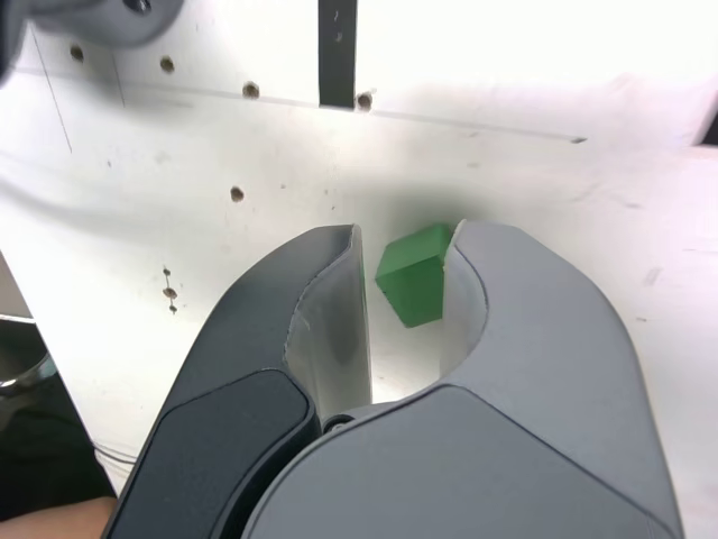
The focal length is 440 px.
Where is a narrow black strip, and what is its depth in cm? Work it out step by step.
Location: (334, 81)
Edge pixels: (319, 54), (355, 54)
Size in pixels = 355 - 319 = 36 px
Real size ≈ 1.9 cm
Depth = focal length · real size / size in pixels = 440 · 1.9 / 36 = 23.2 cm
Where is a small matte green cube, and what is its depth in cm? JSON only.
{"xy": [410, 274], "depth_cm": 24.0}
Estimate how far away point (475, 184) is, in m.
0.246
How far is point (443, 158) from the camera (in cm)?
24.2
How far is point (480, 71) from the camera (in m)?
0.214
